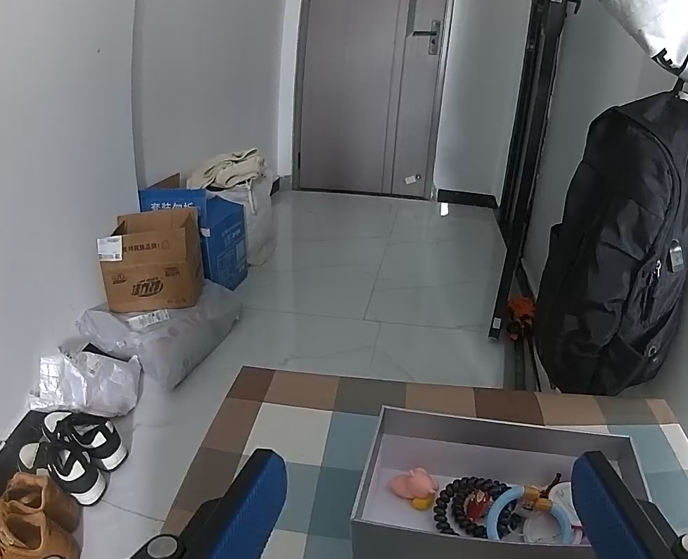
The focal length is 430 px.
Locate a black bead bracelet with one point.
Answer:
[456,503]

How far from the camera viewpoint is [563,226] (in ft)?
2.006

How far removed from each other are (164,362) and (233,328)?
0.986 feet

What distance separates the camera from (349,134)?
2.515 m

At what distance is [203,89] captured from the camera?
1582 millimetres

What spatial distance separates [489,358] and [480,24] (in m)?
1.945

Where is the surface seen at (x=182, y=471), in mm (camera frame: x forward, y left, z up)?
(796, 351, -376)

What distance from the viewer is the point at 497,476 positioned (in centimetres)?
28.4

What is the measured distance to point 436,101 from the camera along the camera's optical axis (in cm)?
232.0

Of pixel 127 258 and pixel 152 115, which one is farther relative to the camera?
pixel 152 115

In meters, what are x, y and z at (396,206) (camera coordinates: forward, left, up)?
(2.426, -0.286, 0.414)

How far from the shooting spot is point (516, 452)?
0.891 feet

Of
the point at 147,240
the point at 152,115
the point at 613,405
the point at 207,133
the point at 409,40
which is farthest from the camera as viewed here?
the point at 409,40

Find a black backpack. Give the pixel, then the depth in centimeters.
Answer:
(625, 261), 46.0 centimeters

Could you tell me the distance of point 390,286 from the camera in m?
1.529

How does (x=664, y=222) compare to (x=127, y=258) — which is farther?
(x=127, y=258)

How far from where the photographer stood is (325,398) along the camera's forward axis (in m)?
0.383

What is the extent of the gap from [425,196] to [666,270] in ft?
7.222

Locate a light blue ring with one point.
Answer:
(505,511)

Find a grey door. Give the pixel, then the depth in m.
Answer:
[385, 50], 2.249 m

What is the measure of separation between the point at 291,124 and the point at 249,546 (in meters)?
2.651
